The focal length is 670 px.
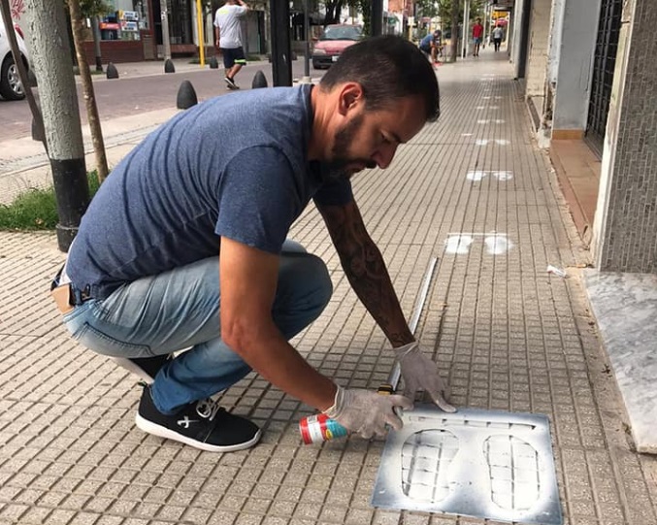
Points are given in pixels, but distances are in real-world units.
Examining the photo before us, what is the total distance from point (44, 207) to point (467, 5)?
38.0 meters

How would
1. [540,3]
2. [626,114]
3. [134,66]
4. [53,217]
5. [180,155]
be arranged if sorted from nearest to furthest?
[180,155] → [626,114] → [53,217] → [540,3] → [134,66]

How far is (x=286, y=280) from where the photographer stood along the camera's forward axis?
2.13 meters

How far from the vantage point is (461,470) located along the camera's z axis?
207 cm

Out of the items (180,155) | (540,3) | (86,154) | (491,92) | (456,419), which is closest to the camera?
(180,155)

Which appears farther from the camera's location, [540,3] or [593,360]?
[540,3]

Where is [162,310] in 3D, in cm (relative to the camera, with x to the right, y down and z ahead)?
(-50, 14, 202)

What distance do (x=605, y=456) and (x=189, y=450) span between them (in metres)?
1.33

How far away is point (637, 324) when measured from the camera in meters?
2.87

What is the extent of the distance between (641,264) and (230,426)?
2.27 meters

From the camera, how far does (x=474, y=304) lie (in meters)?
3.26

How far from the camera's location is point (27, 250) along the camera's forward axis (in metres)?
4.27

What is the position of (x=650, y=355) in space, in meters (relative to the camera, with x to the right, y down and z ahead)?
(1.26, 0.36, 2.62)

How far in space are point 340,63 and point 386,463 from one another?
122cm

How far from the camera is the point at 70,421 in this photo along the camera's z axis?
7.81 feet

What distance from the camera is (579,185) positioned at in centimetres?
502

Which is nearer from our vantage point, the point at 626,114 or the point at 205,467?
the point at 205,467

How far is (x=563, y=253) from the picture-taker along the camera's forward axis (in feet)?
12.8

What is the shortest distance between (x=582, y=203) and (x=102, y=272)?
3505 millimetres

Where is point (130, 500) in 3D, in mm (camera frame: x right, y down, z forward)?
(-583, 701, 1980)

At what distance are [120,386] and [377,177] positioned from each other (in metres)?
4.02

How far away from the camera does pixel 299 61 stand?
29656mm

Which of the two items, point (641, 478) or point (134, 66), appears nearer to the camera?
point (641, 478)
